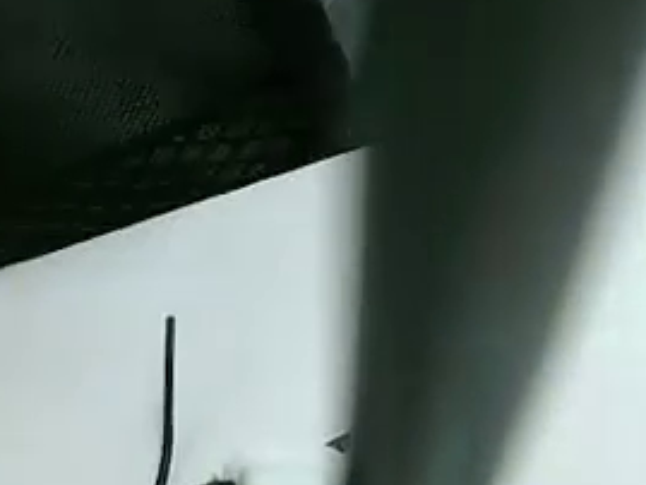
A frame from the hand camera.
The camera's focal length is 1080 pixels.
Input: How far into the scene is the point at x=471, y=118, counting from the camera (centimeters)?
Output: From the lens, the point at x=471, y=118 is about 6.4 centimeters away.
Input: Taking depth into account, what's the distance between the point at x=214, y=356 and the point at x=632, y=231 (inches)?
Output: Measured in 3D, the distance from the point at x=214, y=356 to the point at x=632, y=231 is 5.7 inches.
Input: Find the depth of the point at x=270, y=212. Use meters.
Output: From the viewpoint of this photo, the point at x=270, y=212 is 0.428 meters away.
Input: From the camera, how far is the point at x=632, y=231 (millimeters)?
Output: The depth of the point at x=632, y=231 is 353 millimeters.
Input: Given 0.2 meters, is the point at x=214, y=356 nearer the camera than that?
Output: No
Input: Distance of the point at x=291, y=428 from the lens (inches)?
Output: The distance between the lens and the point at x=291, y=428 is 13.1 inches.
